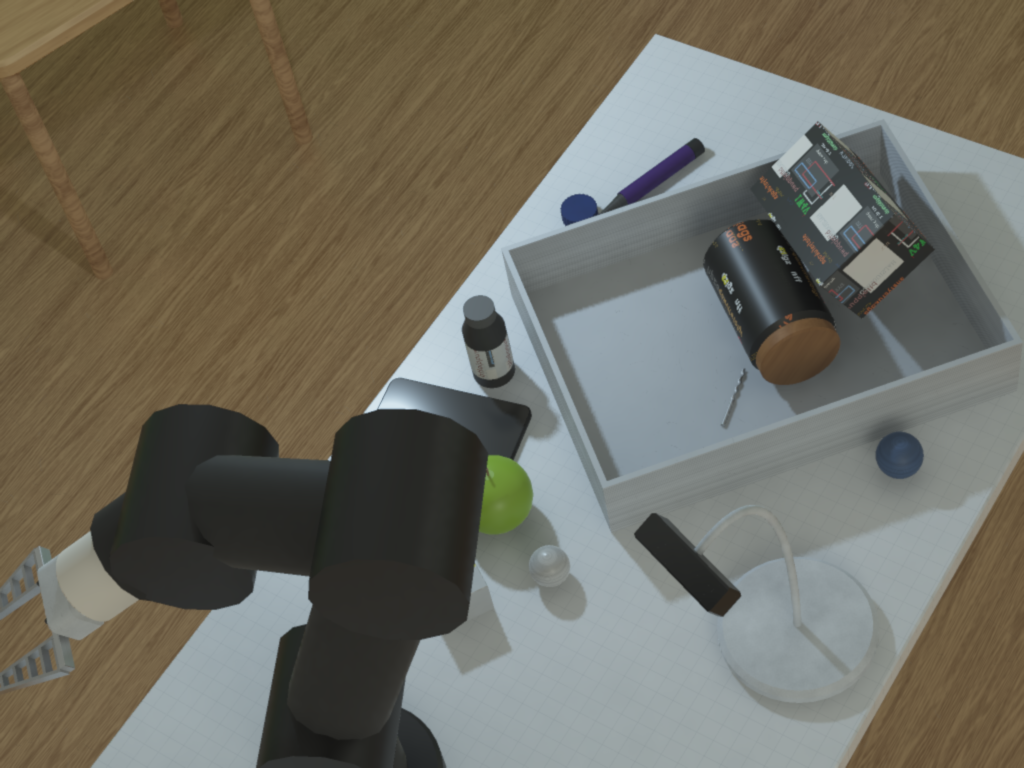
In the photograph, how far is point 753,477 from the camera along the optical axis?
1794 mm

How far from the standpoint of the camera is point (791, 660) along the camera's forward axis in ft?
5.483

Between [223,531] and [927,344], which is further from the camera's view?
[927,344]

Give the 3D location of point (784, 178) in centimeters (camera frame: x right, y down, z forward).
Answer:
(26.1, -19.7, 188.6)

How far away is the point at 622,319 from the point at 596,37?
1304 millimetres

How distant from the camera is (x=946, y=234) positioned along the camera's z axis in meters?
1.851

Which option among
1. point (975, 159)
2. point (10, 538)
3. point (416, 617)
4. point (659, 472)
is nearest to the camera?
point (416, 617)

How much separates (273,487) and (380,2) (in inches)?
79.97

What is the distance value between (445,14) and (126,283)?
2.296 feet

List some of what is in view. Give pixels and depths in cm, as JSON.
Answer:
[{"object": "cap", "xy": [578, 208], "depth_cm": 200.5}, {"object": "ball", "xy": [549, 566], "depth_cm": 173.9}]

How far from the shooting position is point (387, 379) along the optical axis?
9.163 feet

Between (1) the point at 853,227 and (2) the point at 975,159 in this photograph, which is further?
(2) the point at 975,159

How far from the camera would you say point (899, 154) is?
6.264 ft

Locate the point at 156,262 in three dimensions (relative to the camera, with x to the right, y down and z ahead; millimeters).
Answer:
(-539, -184, 2984)

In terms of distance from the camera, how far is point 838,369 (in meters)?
1.859

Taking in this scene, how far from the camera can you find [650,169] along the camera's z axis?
79.53 inches

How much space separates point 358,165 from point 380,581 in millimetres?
1857

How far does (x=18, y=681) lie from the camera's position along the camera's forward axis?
4.968 feet
